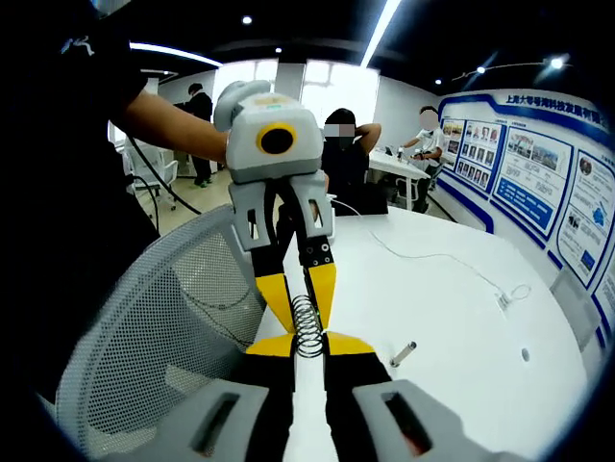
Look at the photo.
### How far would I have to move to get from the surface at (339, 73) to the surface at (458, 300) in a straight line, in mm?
4835 mm

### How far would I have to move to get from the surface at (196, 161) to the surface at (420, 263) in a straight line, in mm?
3186 mm

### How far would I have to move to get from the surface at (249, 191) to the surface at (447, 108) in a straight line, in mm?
4846 mm

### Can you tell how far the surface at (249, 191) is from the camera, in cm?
15.8 cm

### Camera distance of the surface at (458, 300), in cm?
35.9 cm

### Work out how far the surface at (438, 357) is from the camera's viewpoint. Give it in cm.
24.3 cm

